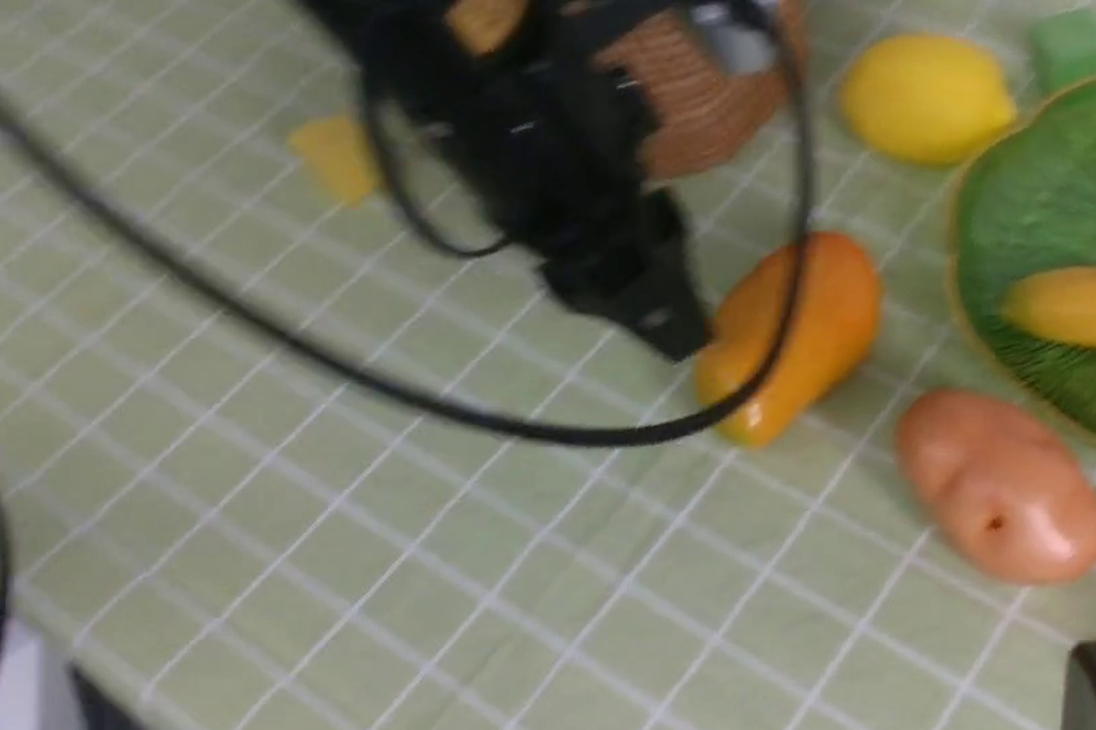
The lemon measures 9 centimetres across.
The distance separating the lemon at (924, 96) and the woven basket at (714, 106) is roughly 11 centimetres.
From the viewpoint of this photo, the lemon is 62 centimetres away.
